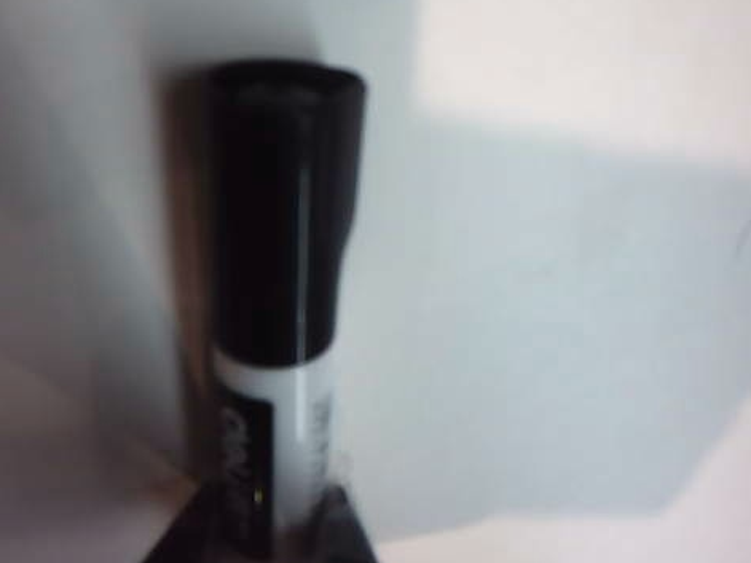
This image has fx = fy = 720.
Looking at the black cap at (287, 117), how wide is it?
Answer: 15 mm
If you measured the black cap at (287, 117) with a tape, what would you get along its longest side?
[A] 9 mm
[B] 21 mm
[C] 14 mm
[D] 33 mm
Answer: D
What's the depth to the black label at (244, 418)?
[A] 149 mm
[B] 48 mm
[C] 27 mm
[D] 85 mm
Answer: D
